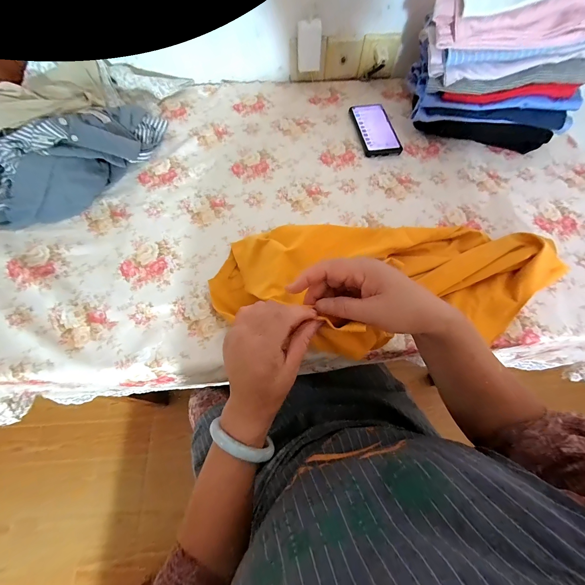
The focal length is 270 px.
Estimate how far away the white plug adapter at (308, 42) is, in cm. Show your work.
Edges: (309, 20), (309, 72)
Real span across the view ≈ 11.5 cm
Apparent span = 72 - 20 = 52 px
Depth = focal length * real span / apparent span = 270 * 11.5 / 52 = 59.7 cm
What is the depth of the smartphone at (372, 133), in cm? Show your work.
Edges: (366, 105), (385, 156)
Real span across the view ≈ 11.7 cm
Apparent span = sqrt((385 - 366)^2 + (156 - 105)^2) = 54 px
Depth = focal length * real span / apparent span = 270 * 11.7 / 54 = 58.5 cm
